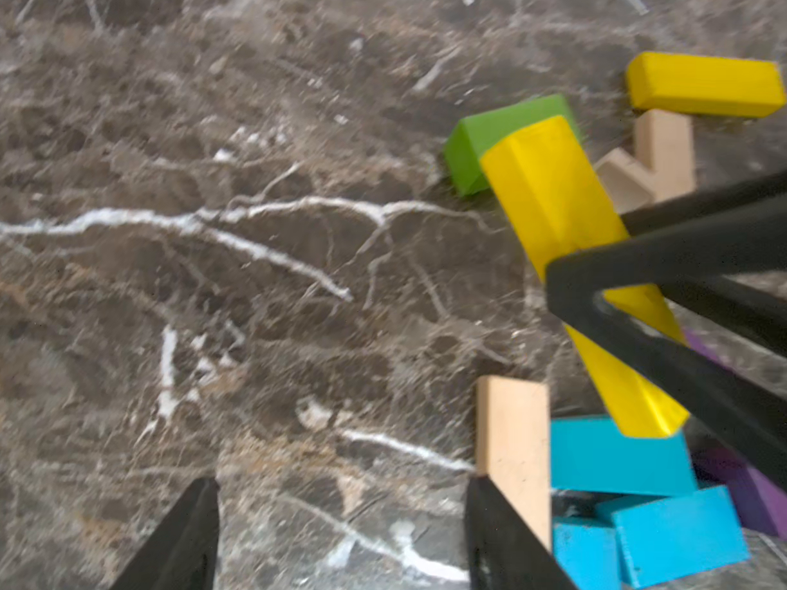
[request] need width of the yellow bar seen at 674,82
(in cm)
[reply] About 3.3 cm across.
